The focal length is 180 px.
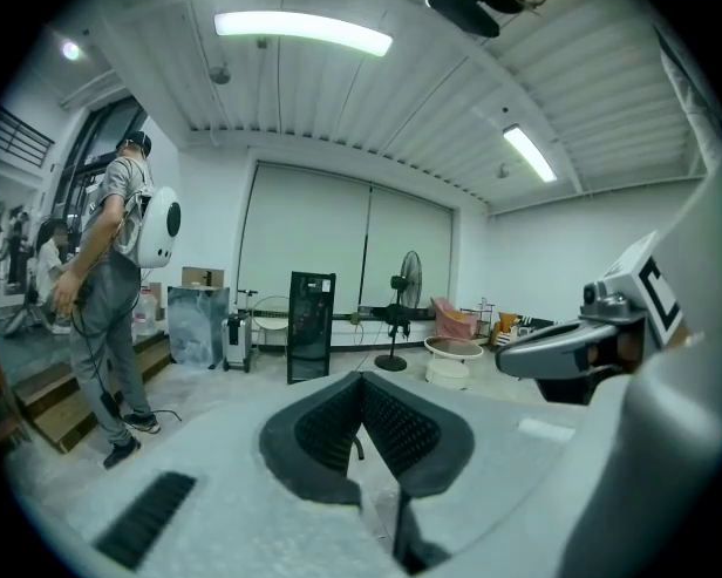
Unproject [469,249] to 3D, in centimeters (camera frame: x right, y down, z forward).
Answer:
(216.3, -78.7, 315.4)

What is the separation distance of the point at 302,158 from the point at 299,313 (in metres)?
2.22

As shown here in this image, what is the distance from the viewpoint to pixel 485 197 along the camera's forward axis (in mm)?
3000

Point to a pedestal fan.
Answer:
(408, 305)

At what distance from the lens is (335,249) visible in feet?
8.49

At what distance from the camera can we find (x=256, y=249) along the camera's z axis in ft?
7.22

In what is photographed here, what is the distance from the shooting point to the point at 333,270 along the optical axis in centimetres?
260.8

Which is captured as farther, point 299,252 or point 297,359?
point 299,252

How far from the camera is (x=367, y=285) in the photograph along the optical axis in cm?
279.8

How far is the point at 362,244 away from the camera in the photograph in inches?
106.80

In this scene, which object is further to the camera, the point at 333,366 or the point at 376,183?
the point at 376,183

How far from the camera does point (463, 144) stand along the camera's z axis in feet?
5.82

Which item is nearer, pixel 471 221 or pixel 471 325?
pixel 471 325

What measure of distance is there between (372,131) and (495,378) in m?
3.56

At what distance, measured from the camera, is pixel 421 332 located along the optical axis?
2.92 metres

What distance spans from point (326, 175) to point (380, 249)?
1456 millimetres

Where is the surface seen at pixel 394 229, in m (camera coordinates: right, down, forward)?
(0.565, -1.011, 2.860)

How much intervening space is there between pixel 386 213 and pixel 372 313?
66.13 inches

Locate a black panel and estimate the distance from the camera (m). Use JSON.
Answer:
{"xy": [311, 324], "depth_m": 1.533}
